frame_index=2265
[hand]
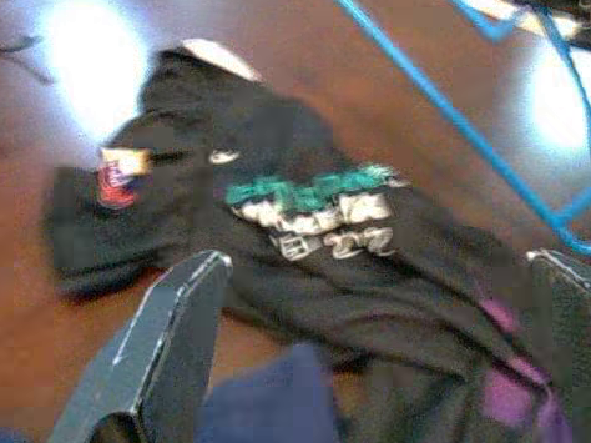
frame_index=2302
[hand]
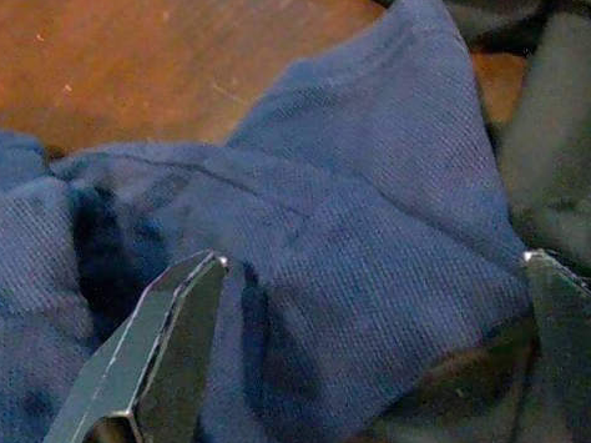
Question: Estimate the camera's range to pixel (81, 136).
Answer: 20.6cm.

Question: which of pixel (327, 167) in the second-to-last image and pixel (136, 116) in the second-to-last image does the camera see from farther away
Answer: Pixel (136, 116) in the second-to-last image is the more distant one.

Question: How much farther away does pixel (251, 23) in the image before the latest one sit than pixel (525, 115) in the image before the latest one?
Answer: Depth difference is 12.3cm.

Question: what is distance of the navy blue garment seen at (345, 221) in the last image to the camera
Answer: That's 11.3cm.

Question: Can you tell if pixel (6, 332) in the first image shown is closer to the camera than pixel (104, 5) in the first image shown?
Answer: yes

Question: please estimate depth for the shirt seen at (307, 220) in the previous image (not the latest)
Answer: About 33.4cm from the camera.

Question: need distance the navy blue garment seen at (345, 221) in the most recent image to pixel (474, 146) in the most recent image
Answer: Close to 3.7cm.

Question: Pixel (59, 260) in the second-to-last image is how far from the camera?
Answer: Looks like 35.5cm.

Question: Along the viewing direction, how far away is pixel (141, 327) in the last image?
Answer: Around 8.1cm.

